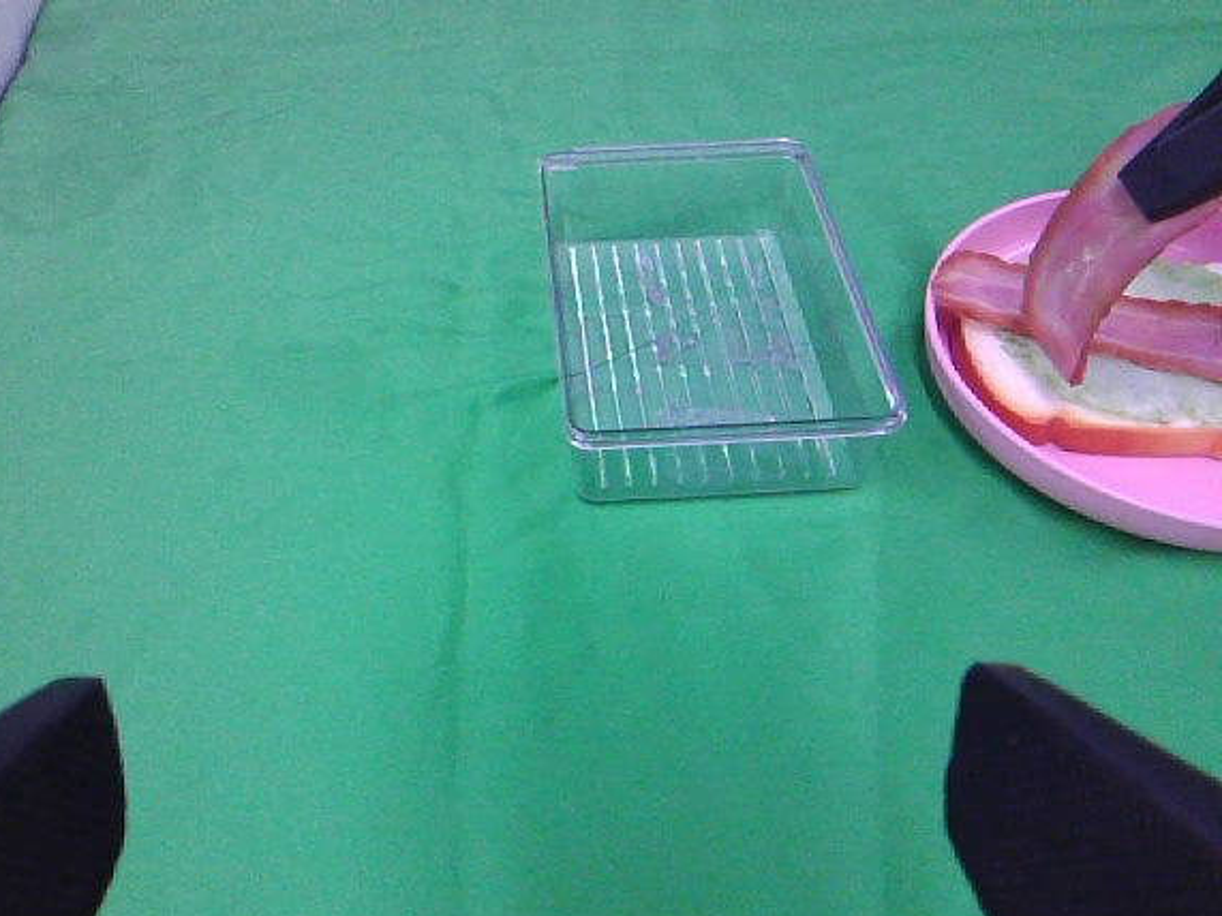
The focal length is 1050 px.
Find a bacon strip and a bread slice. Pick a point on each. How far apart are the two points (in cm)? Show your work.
Bacon strip: pixel (1101, 240), depth ≈ 41.3 cm
Bread slice: pixel (1128, 407), depth ≈ 44.3 cm
Difference in the image plane ≈ 6.9 cm
Depth difference = 44.3 - 41.3 = 3.0 cm
Straight-line distance = √(difference in the image plane² + depth difference²) = √(6.9² + 3.0²) = 7.5 cm
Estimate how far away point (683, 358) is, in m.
0.502
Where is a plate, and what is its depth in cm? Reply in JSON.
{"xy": [1152, 497], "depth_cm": 43.9}
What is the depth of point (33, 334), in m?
0.518
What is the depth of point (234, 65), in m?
0.674
